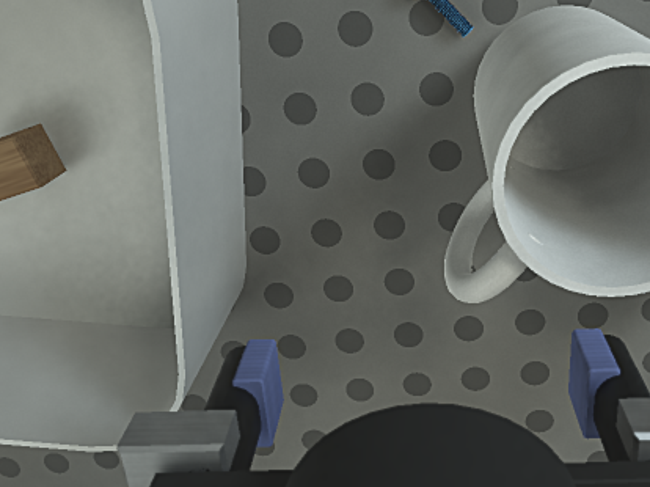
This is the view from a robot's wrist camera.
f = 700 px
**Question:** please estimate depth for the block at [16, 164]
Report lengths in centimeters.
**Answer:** 29.4 centimeters

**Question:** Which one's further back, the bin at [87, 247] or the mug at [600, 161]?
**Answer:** the bin

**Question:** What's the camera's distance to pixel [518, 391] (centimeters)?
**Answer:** 33.6 centimeters

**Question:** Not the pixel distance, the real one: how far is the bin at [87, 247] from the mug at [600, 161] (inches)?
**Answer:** 9.1 inches

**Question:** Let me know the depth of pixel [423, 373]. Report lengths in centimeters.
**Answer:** 33.9 centimeters

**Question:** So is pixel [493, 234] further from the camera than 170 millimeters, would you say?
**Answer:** yep

